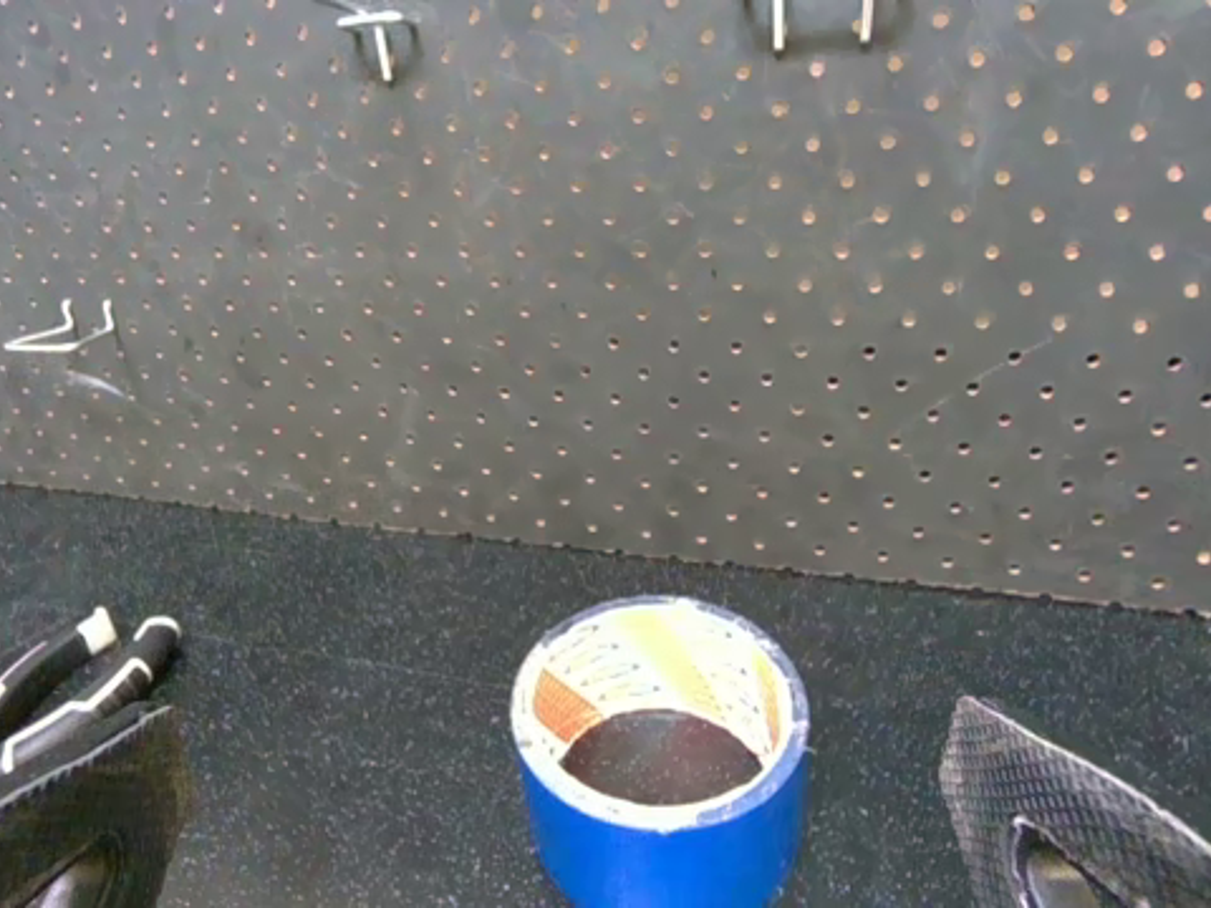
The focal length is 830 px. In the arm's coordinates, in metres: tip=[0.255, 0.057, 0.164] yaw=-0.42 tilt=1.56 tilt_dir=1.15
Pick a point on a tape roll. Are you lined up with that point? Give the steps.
Tape roll: pixel (657, 654)
Going straight down, the gripper lands: below the image
Error right in the image: about 0.020 m
Error up in the image: about 0.150 m
Image right, in the arm's axes = (cos(yaw), sin(yaw)) = (cos(-0.42), sin(-0.42)) = (0.913, -0.408)
Image up, in the arm's axes = (-sin(yaw), cos(yaw)) = (0.408, 0.913)
Move = error right * image right + error up * image up = 0.020 * (0.913, -0.408) + 0.150 * (0.408, 0.913) = (0.079, 0.129) m
New position = tip + move = (0.255, 0.057) + (0.079, 0.129) = (0.334, 0.186) m
Distance to move = sqrt(0.079^2 + 0.129^2) = 0.151 m
Lined up (within 0.02 m)? 0.151 >= 0.02, so no
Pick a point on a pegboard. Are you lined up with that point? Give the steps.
Pegboard: pixel (899, 311)
Going straight down, the gripper lands: below the image
Error right in the image: about 0.121 m
Error up in the image: about 0.234 m
Image right, in the arm's axes = (cos(yaw), sin(yaw)) = (cos(-0.42), sin(-0.42)) = (0.913, -0.408)
Image up, in the arm's axes = (-sin(yaw), cos(yaw)) = (0.408, 0.913)
Move = error right * image right + error up * image up = 0.121 * (0.913, -0.408) + 0.234 * (0.408, 0.913) = (0.206, 0.164) m
New position = tip + move = (0.255, 0.057) + (0.206, 0.164) = (0.461, 0.221) m
Distance to move = sqrt(0.206^2 + 0.164^2) = 0.263 m
Lined up (within 0.02 m)? 0.263 >= 0.02, so no
